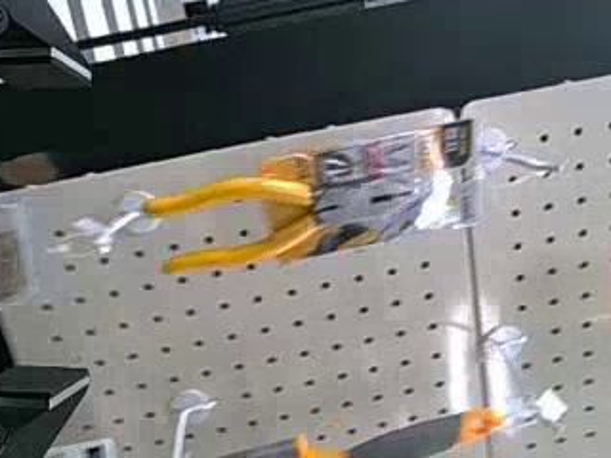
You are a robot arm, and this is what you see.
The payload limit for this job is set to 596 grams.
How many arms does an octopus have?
Eight arms
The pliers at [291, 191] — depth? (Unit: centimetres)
Maybe 23.9 centimeters.
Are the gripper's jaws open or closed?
The gripper's jaws are open.
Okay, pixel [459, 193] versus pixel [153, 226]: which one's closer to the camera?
Should be pixel [459, 193].
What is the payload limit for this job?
596 grams
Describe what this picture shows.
A packaged pair of pliers with yellow handles is in front of a pale display board, with part of an orange and dark grey tool below it.
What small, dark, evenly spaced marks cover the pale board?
Holes
